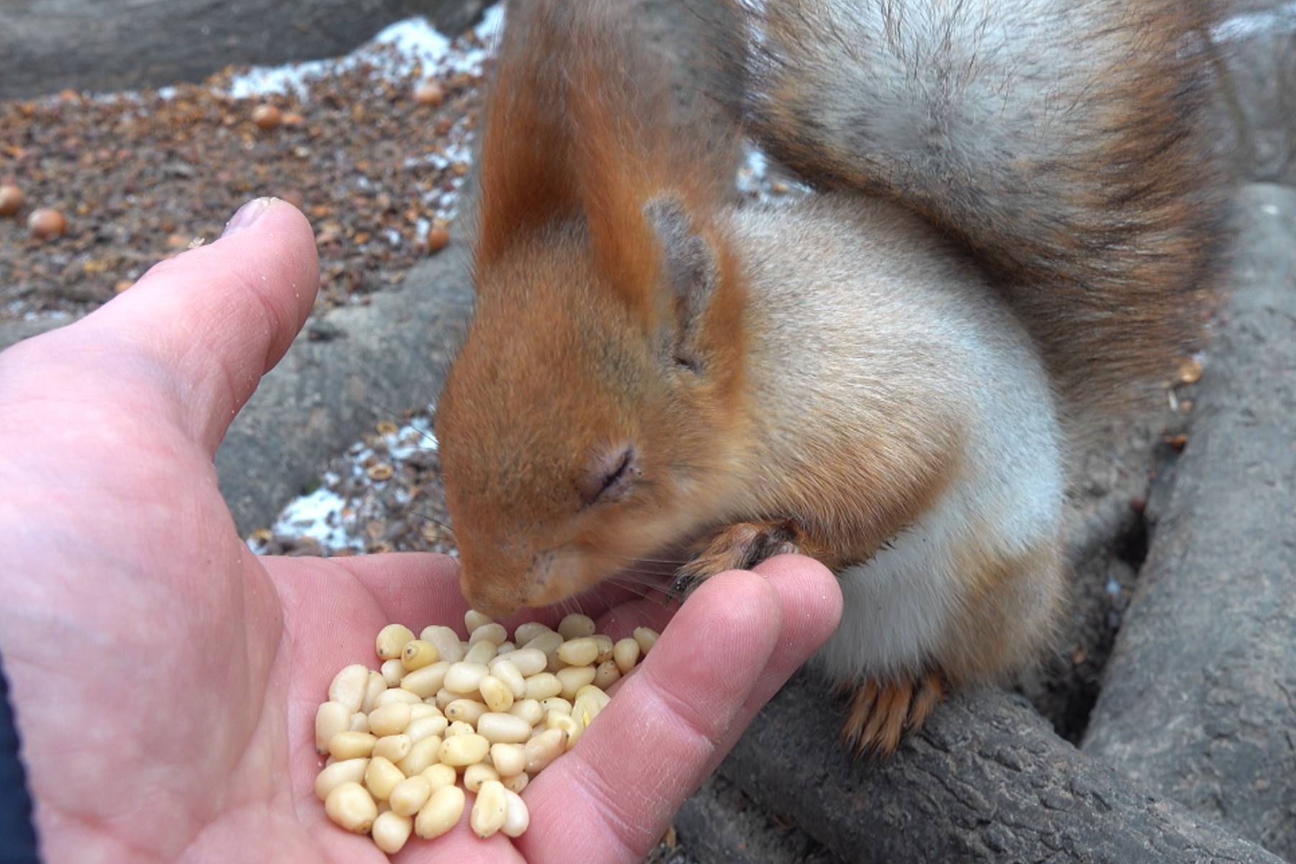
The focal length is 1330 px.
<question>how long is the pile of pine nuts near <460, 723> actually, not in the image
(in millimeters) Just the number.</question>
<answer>70</answer>
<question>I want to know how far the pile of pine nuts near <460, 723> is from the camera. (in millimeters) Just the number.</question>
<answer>248</answer>
